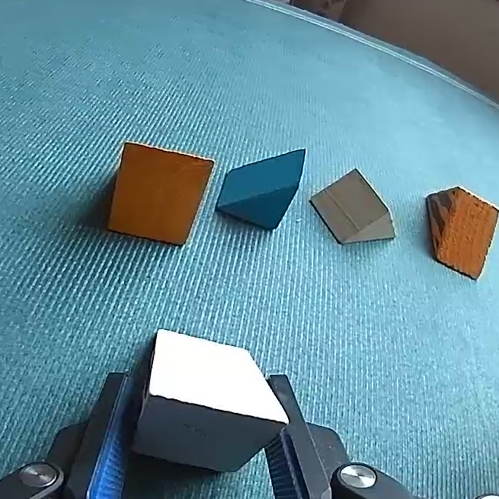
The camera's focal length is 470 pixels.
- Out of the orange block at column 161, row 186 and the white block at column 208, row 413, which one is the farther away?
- the orange block
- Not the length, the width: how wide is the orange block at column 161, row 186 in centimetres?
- 3.0 centimetres
